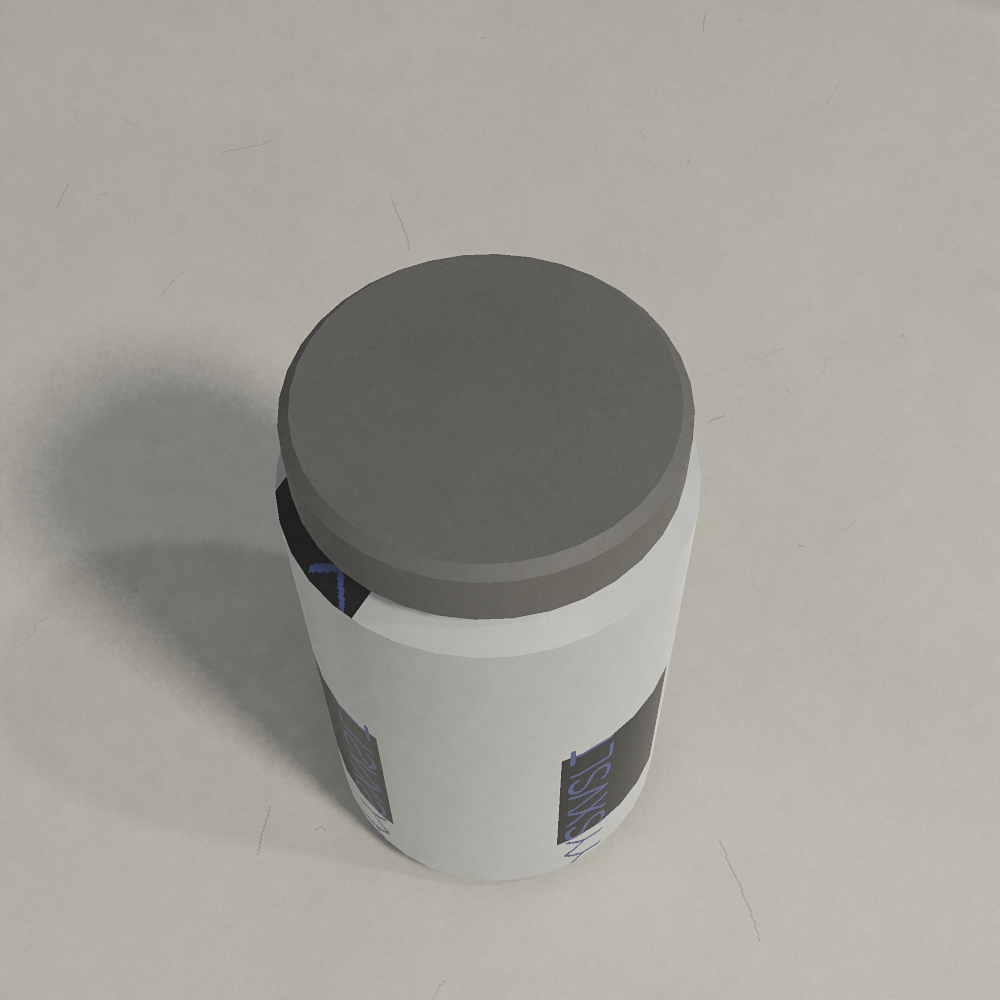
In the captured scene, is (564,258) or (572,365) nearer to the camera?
(572,365)

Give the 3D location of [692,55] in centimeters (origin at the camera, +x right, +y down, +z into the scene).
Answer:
(6.6, -15.2, 47.0)

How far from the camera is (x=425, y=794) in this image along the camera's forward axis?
0.882 ft

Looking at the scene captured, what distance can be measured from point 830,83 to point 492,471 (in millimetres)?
304

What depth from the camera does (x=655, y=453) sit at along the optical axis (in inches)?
8.44

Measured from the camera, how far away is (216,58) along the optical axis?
0.472 meters

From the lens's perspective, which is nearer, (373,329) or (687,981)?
(373,329)

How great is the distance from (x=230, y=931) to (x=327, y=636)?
0.100 m

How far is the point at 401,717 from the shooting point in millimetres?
243

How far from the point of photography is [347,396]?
22.2 cm

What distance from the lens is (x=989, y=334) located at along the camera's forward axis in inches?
15.65

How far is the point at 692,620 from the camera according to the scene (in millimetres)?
345

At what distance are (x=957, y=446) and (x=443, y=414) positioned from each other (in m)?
0.205

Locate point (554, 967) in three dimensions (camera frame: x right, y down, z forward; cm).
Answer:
(1.2, 10.1, 29.7)

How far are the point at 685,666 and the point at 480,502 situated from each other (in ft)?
0.469

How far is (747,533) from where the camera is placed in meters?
0.360

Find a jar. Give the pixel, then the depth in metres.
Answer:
(490, 551), 0.205 metres

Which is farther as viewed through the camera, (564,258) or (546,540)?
(564,258)
